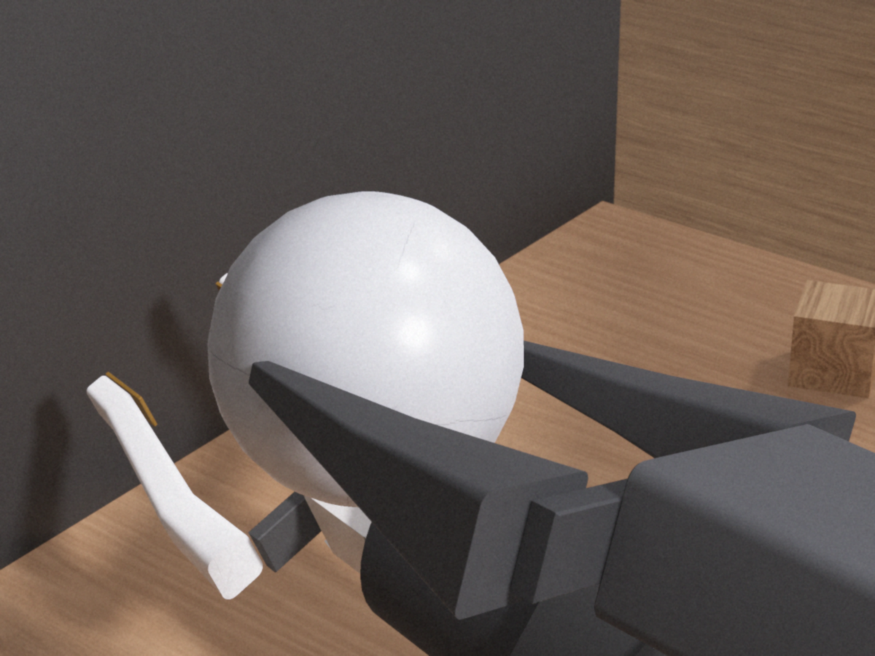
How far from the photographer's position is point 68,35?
708mm

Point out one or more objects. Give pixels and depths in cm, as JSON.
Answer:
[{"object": "ball", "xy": [365, 325], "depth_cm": 36.5}]

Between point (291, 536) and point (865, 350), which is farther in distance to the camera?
point (865, 350)

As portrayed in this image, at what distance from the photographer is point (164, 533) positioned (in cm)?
78.5

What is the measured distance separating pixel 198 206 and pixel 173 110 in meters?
0.048

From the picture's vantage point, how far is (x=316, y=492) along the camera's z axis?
0.385 metres

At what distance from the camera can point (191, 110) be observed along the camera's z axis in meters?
0.773

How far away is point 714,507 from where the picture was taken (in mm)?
309

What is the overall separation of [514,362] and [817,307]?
51.0cm

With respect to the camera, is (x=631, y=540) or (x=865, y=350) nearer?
(x=631, y=540)

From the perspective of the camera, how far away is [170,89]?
2.494 ft

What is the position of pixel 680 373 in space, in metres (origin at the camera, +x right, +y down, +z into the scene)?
(0.116, 0.022, 0.893)

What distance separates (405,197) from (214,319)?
47mm

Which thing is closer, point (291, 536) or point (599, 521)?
point (599, 521)

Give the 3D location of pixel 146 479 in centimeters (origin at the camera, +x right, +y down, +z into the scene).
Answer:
(-10.3, 5.4, 66.4)

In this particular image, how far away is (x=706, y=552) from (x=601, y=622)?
0.747 feet

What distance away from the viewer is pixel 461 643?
0.571 metres

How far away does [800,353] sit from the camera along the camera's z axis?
87.1 centimetres
